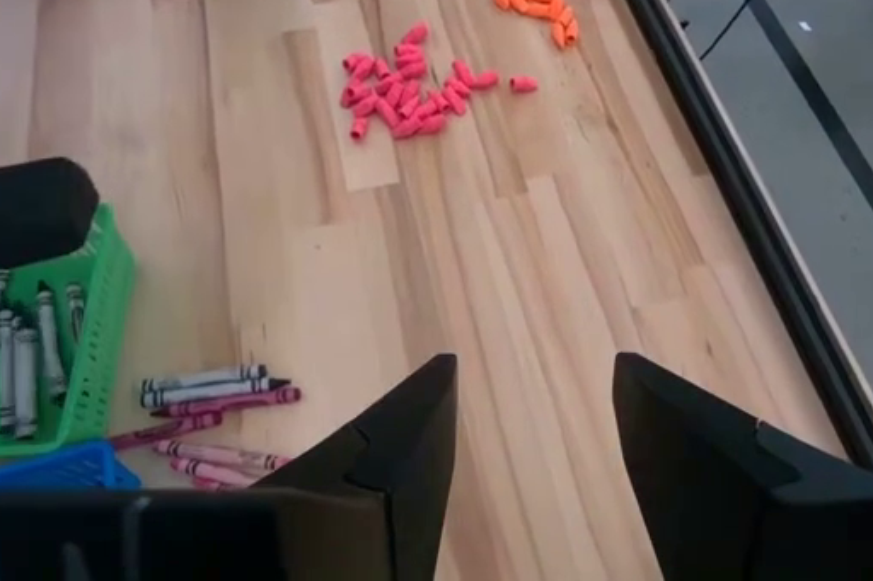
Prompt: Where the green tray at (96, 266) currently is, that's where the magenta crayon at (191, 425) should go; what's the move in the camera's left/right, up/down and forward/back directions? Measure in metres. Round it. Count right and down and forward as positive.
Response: (-0.05, -0.10, -0.01)

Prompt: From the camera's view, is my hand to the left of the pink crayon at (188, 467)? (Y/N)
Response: N.

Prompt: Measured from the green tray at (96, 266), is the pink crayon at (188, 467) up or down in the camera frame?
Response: down

